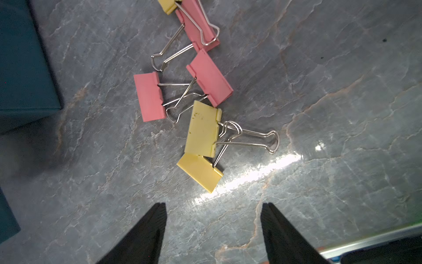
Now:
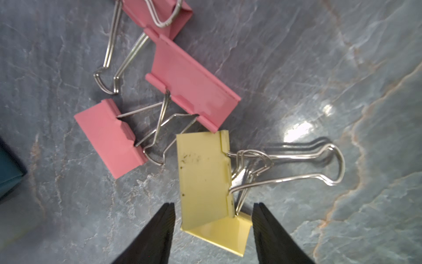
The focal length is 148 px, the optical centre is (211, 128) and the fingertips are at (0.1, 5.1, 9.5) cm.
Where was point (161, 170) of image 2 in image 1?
[171, 128]
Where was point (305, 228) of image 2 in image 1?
[254, 187]
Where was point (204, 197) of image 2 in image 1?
[200, 139]
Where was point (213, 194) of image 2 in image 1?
[206, 140]
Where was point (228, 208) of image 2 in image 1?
[211, 151]
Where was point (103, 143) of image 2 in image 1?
[144, 96]
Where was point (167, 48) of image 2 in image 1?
[203, 55]
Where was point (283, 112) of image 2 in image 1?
[254, 108]
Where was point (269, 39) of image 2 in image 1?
[254, 68]
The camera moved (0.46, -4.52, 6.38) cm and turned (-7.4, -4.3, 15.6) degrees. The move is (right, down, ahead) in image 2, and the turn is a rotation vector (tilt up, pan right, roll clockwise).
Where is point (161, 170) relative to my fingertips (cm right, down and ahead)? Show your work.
Same point in image 1: (171, 128)
Lens distortion: small
Without the rotation = (171, 128) rotated by (7.4, 4.3, -15.6) degrees = (181, 118)
Disparity in y = 118 - 170 = -52 px
Pixels from centre = 118 - 128 = -10 px
Depth = (focal length * move down - pixels from centre * move ahead) / disparity = (148 * (-4.52) - (-10) * 6.38) / (-52) = (-668.96 - (-63.8)) / (-52) = -605.16 / (-52) = 11.6 cm
Right of the camera ~ -4.0 cm
Down from the camera ~ 3.0 cm
From the fingertips = (right, down, depth) - fingertips = (-4.0, 3.0, 11.6) - (0.1, 5.1, 9.5) = (-4.1, -2.1, 2.1) cm
Between the fingers? no
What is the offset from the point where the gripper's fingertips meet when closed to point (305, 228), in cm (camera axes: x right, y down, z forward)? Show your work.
Same point in image 1: (254, 187)
Lens distortion: small
Without the rotation = (254, 187) rotated by (7.4, 4.3, -15.6) degrees = (276, 152)
Disparity in y = 152 - 228 = -76 px
Pixels from centre = 152 - 128 = 24 px
Depth = (focal length * move down - pixels from centre * move ahead) / disparity = (148 * (-4.52) - 24 * 6.38) / (-76) = (-668.96 - 153.12) / (-76) = -822.08 / (-76) = 10.8 cm
Right of the camera ~ 6.8 cm
Down from the camera ~ 6.8 cm
From the fingertips = (right, down, depth) - fingertips = (6.8, 6.8, 10.8) - (0.1, 5.1, 9.5) = (6.7, 1.7, 1.3) cm
Between the fingers? no
